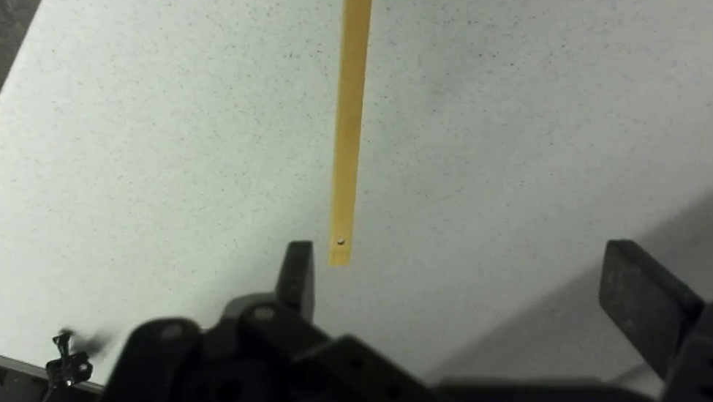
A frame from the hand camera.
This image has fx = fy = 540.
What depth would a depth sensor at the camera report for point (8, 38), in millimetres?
1340 mm.
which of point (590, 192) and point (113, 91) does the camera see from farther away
Point (590, 192).
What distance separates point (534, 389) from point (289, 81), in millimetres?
379 mm.
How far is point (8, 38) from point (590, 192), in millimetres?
1432 mm.
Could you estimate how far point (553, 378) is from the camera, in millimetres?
619 mm.
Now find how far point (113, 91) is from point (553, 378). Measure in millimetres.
546 mm.
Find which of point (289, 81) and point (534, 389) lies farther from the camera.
Point (289, 81).
